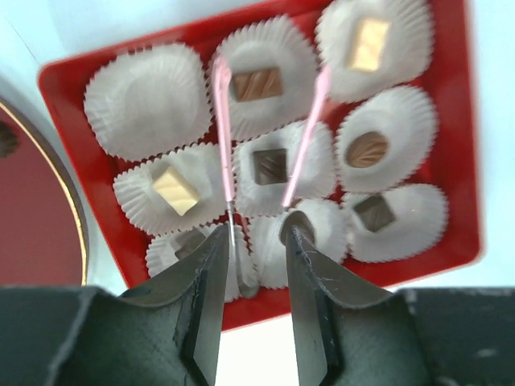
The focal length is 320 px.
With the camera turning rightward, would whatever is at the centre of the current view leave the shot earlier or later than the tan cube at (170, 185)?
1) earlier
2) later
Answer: 2) later
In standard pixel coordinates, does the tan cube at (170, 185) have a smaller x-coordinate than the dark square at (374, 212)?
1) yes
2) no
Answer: 1) yes
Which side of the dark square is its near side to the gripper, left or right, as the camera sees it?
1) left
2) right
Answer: 1) left
